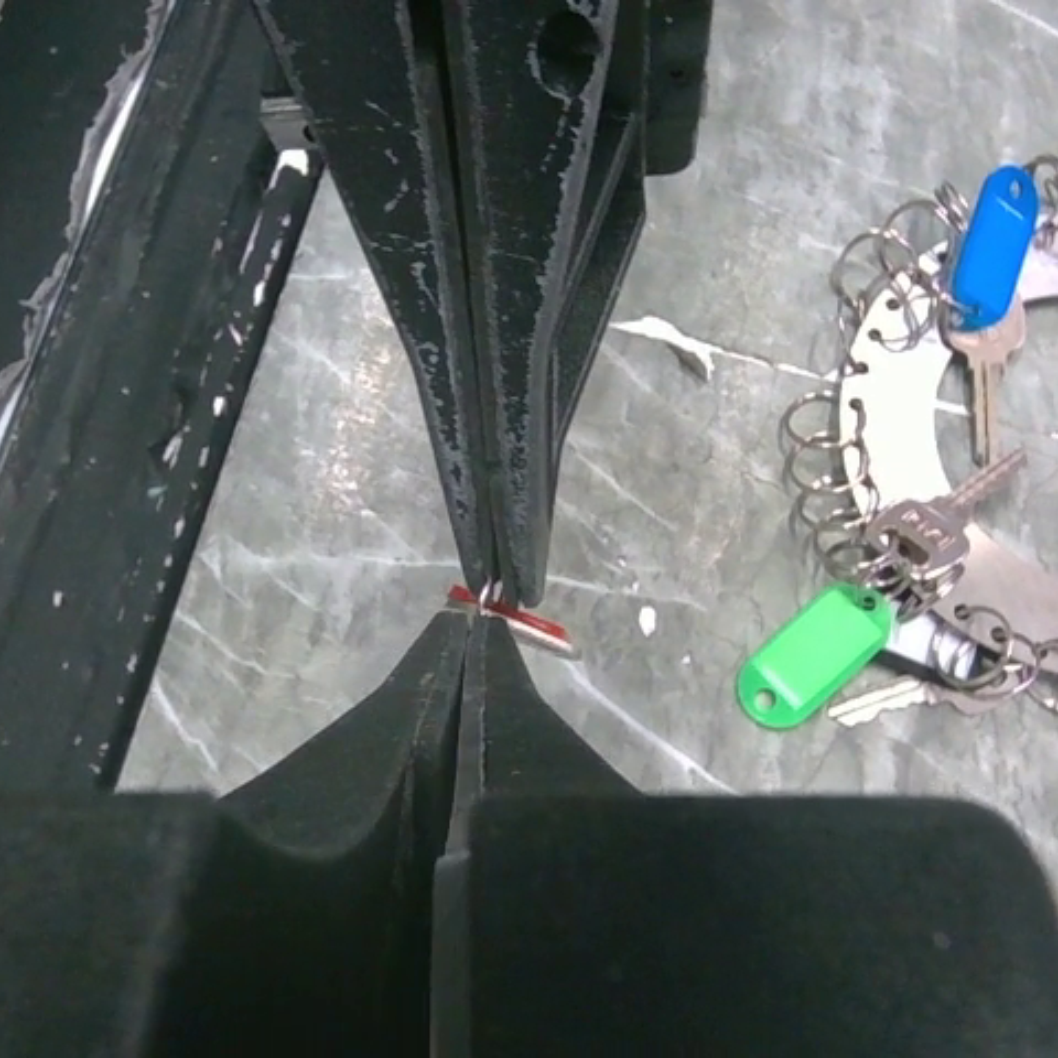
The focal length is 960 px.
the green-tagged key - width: 2.2 cm.
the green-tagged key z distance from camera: 26.4 cm.
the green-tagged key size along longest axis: 5.0 cm.
